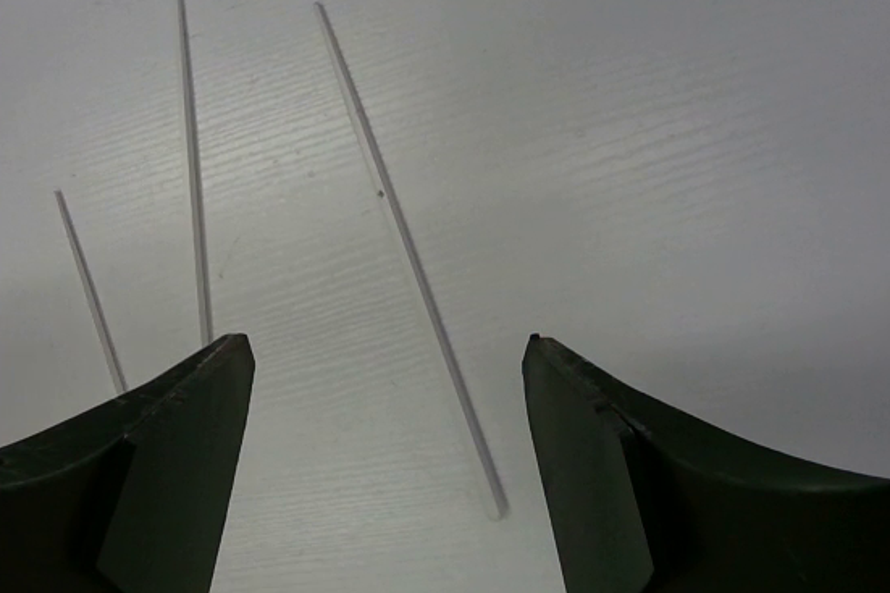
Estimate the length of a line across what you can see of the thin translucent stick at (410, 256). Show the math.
Real size ≈ 22.5 cm
Edge pixels: (327, 15), (500, 518)
Apparent size = sqrt((500 - 327)^2 + (518 - 15)^2) = 532 px
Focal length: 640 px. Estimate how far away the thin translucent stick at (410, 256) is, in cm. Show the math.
Depth = focal length * real size / apparent size = 640 * 22.5 / 532 = 27.1 cm
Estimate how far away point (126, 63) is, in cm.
29.3
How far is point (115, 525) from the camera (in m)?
0.08
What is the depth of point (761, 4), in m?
0.23
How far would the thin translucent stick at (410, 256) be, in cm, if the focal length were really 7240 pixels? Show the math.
Depth = focal length * real size / apparent size = 7240 * 22.5 / 532 = 306.2 cm
